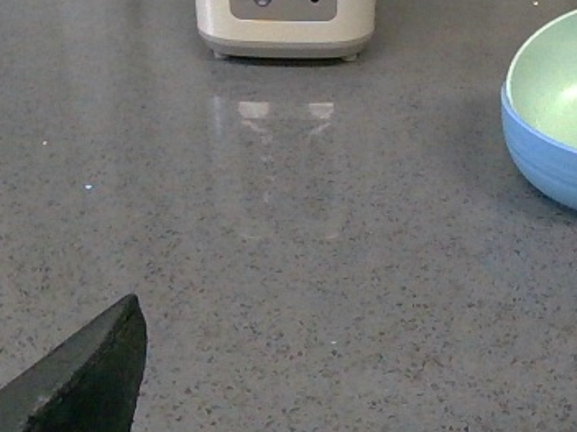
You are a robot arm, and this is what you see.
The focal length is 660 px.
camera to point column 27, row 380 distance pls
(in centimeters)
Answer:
8.3 centimeters
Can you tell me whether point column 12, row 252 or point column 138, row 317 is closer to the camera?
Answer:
Point column 138, row 317
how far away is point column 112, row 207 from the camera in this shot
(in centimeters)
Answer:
39.7 centimeters
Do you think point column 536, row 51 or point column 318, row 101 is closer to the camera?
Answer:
Point column 536, row 51
